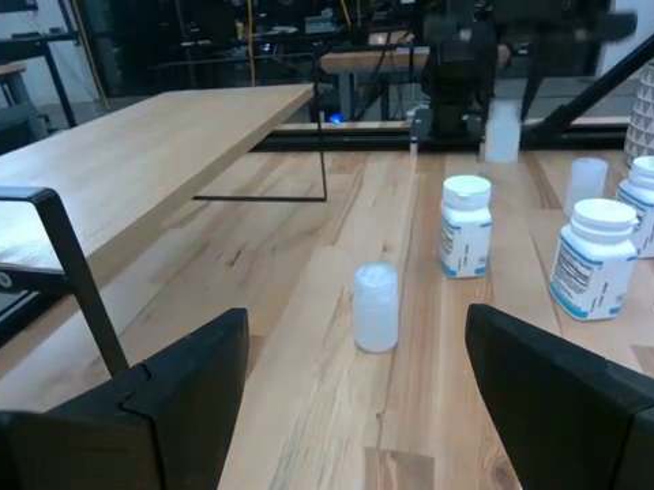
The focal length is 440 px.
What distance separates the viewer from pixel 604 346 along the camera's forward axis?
319 millimetres

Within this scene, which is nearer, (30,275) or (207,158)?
(30,275)

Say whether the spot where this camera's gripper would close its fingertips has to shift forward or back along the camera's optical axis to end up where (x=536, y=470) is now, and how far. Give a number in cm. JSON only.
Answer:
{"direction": "back", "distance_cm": 3.1}

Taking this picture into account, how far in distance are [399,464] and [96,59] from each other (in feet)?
16.495

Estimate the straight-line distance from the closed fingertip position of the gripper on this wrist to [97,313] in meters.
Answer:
0.130

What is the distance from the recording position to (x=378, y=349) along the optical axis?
1.084ft

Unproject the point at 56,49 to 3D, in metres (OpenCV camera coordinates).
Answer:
(-2.507, -1.812, 4.002)

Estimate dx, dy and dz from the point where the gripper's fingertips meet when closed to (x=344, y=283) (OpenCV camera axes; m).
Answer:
(0.009, 0.016, 0.305)

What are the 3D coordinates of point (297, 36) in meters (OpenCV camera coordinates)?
(-0.270, -1.907, 4.027)

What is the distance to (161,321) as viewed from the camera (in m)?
0.385

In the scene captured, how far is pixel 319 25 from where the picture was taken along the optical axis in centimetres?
397.4

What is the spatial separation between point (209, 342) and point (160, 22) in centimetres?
476.6

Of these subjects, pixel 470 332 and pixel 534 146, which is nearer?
pixel 470 332

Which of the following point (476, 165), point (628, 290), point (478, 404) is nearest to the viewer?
point (478, 404)

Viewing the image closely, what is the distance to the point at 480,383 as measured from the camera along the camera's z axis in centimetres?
9.9

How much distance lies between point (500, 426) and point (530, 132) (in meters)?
0.702

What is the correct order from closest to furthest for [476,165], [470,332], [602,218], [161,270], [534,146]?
[470,332], [602,218], [161,270], [476,165], [534,146]

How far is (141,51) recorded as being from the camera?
165.77 inches

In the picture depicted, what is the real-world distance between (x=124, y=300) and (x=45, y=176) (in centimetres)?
16.4

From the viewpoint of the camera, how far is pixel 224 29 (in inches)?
158.57

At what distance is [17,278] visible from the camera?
0.593ft

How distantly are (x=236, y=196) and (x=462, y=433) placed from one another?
45.5 centimetres

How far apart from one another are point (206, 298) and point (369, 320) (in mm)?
172

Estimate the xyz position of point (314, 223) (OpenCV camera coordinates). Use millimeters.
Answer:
(-16, -25, 531)

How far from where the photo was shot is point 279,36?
403.4 cm

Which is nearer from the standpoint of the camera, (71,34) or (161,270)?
(161,270)

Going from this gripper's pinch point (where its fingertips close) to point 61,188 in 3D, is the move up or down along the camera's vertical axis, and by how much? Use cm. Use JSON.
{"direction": "up", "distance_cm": 5.5}
